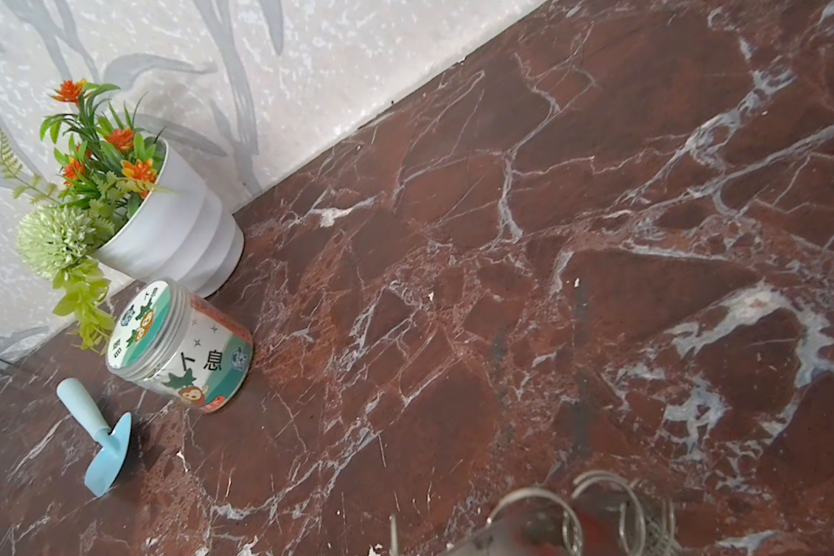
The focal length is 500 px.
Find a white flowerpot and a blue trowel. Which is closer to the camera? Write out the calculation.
White flowerpot: pixel (183, 240), depth ≈ 47.6 cm
Blue trowel: pixel (71, 390), depth ≈ 55.8 cm
Depths: 47.6 < 55.8
Closer: white flowerpot
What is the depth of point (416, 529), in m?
0.29
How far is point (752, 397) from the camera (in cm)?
22.5
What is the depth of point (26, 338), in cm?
81.4
